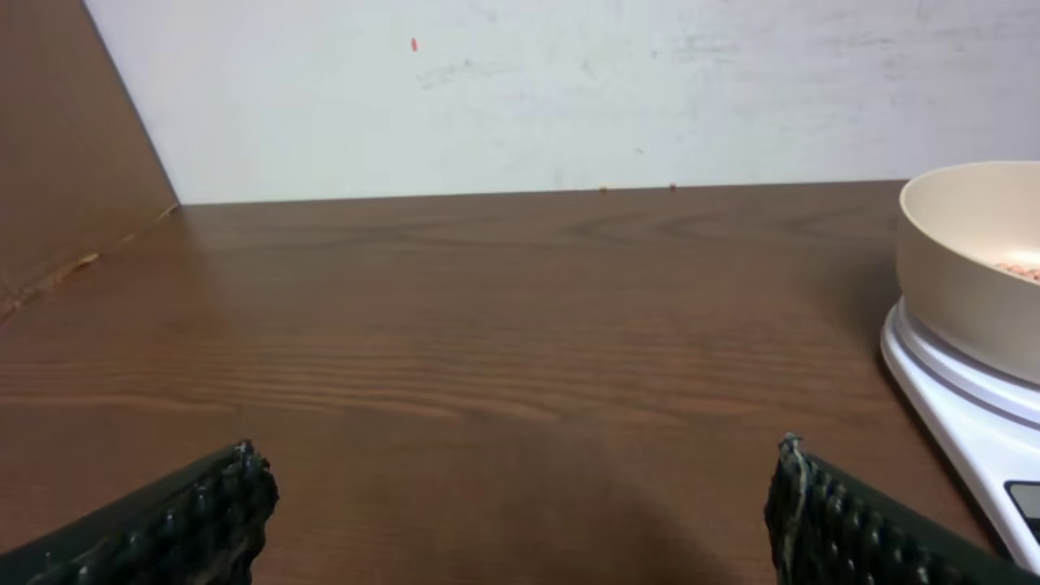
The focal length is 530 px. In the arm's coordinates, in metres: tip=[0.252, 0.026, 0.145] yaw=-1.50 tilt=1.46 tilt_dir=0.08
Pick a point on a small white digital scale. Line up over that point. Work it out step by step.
Small white digital scale: pixel (977, 405)
Where the gripper would land: below the image
Gap right in the image ≈ 0.219 m
Gap up in the image ≈ 0.130 m
Image right, in the arm's axes = (cos(yaw), sin(yaw)) = (cos(-1.50), sin(-1.50)) = (0.071, -0.997)
Image up, in the arm's axes = (-sin(yaw), cos(yaw)) = (0.997, 0.071)
Move = gap right × image right + gap up × image up = 0.219 × (0.071, -0.997) + 0.130 × (0.997, 0.071) = (0.145, -0.209) m
Target = tip + move = (0.252, 0.026) + (0.145, -0.209) = (0.397, -0.183) m
Distance to move = √(0.145² + (-0.209)²) = 0.254 m
Lined up already (within 0.02 m)? 0.254 ≥ 0.02, so no
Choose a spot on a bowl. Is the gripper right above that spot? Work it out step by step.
Bowl: pixel (969, 203)
Where the gripper would land: below the image
Gap right in the image ≈ 0.275 m
Gap up in the image ≈ 0.246 m
Image right, in the arm's axes = (cos(yaw), sin(yaw)) = (cos(-1.50), sin(-1.50)) = (0.071, -0.997)
Image up, in the arm's axes = (-sin(yaw), cos(yaw)) = (0.997, 0.071)
Move = gap right × image right + gap up × image up = 0.275 × (0.071, -0.997) + 0.246 × (0.997, 0.071) = (0.265, -0.257) m
Target = tip + move = (0.252, 0.026) + (0.265, -0.257) = (0.517, -0.231) m
Distance to move = √(0.265² + (-0.257)²) = 0.369 m
Lined up (within 0.02 m)? 0.369 ≥ 0.02, so no
